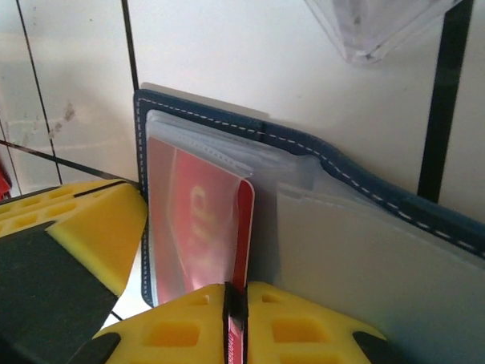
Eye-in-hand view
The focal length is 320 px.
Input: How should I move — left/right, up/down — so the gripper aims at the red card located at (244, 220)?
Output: 2 mm right, 27 mm up
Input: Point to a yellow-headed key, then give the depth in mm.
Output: no yellow-headed key visible
